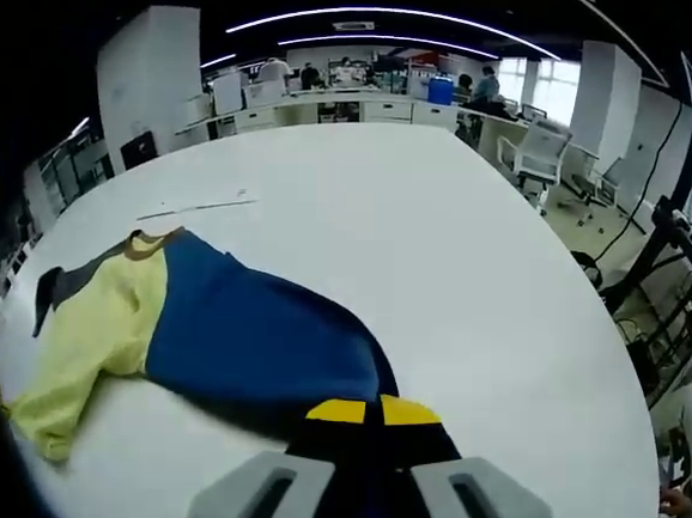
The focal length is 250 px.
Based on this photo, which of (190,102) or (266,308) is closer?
(266,308)

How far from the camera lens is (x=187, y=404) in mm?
137

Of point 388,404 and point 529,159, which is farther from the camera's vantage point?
point 529,159

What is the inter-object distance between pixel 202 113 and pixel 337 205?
96.09 inches

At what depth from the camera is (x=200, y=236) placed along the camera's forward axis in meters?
0.30

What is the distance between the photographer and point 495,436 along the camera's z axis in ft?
0.36

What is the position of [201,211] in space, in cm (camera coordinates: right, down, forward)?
(-23.7, -8.2, 36.1)

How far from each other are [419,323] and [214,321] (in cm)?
17.1

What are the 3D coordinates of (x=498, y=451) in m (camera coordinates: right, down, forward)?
(0.094, 0.121, 0.102)

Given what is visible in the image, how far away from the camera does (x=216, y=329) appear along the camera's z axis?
0.18 meters

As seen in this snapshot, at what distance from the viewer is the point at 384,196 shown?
0.35 metres

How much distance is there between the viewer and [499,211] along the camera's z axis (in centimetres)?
32.4

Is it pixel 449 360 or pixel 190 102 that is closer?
pixel 449 360

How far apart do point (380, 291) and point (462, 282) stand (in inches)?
3.14

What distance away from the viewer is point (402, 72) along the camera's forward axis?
13.890 feet

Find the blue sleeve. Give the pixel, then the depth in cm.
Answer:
[254,330], 18.4 cm

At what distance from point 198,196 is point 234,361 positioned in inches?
14.45

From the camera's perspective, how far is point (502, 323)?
179 mm
